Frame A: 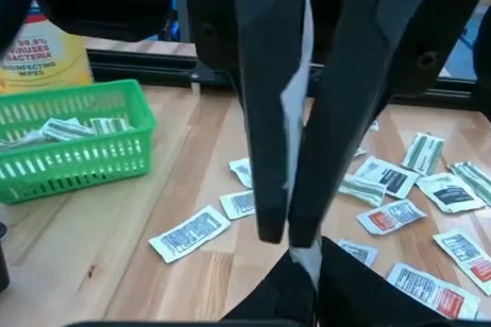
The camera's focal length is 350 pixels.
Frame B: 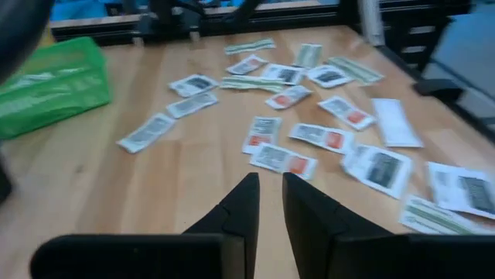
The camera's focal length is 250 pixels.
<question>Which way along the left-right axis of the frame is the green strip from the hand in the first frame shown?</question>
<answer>Right.</answer>
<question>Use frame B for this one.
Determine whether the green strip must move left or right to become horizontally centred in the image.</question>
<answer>Left.</answer>
